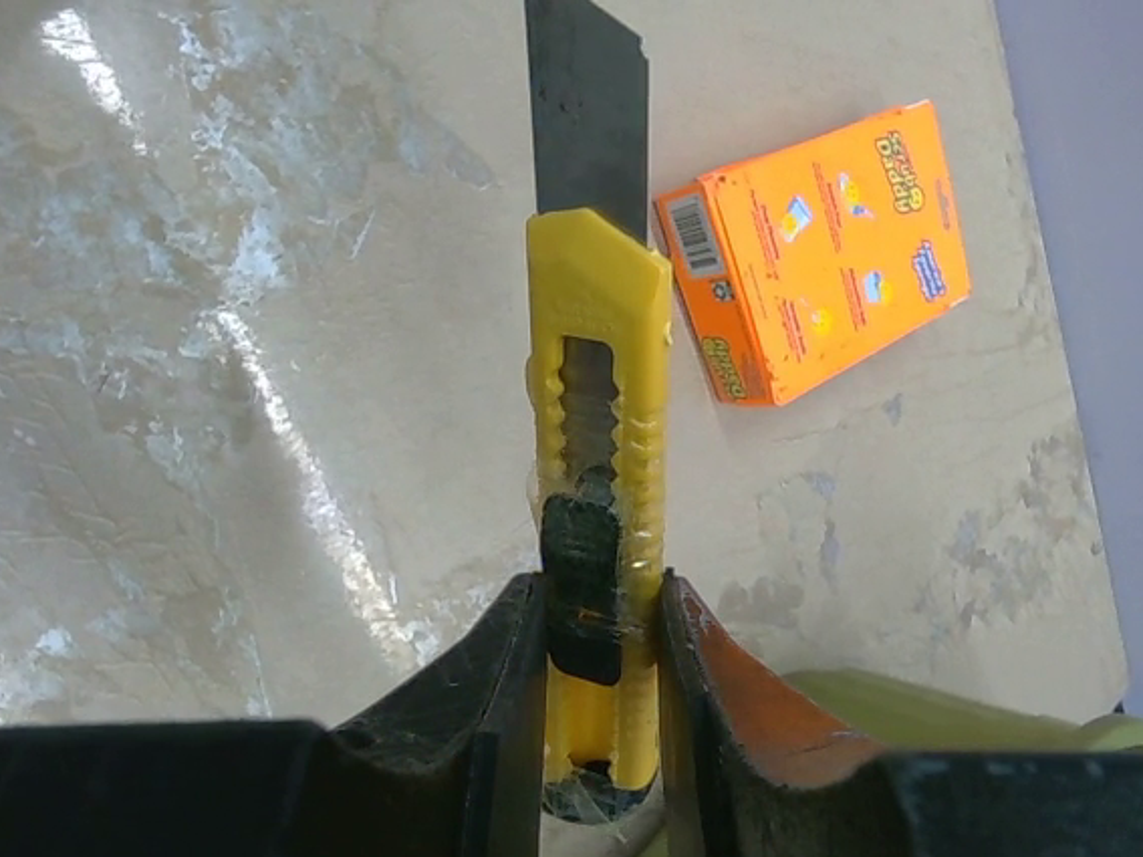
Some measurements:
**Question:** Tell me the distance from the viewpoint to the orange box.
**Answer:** Somewhere near 0.358 m.

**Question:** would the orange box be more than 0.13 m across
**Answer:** nope

